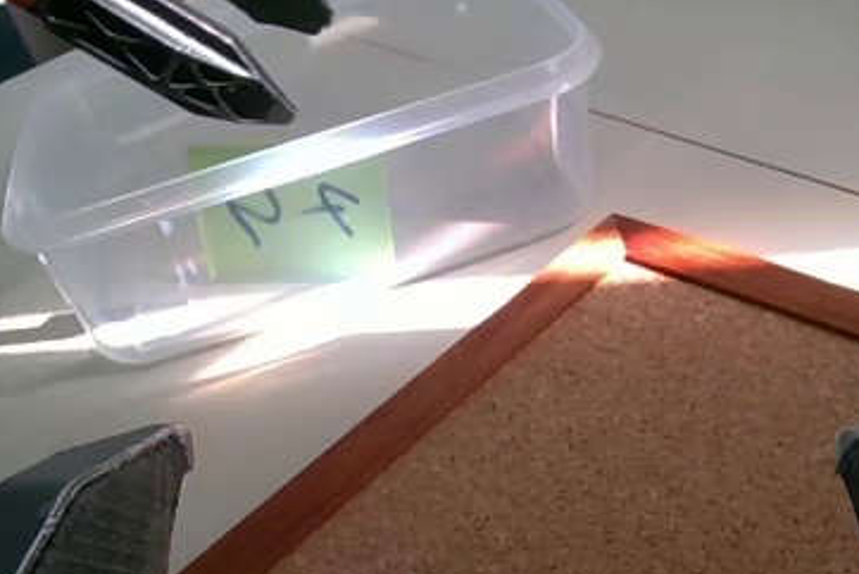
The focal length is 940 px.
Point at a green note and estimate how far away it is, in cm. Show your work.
Pixel: (320, 229)
Edge pixels: (210, 264), (388, 210)
Span in the image = √((388 − 210)² + (264 − 210)²) = 186 px
Real span ≈ 6.1 cm
Distance from the camera = focal length × real span / span in the image = 940 × 6.1 / 186 = 30.8 cm
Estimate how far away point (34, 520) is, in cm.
7.1
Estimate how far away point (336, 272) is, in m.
0.326
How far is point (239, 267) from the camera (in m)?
0.313
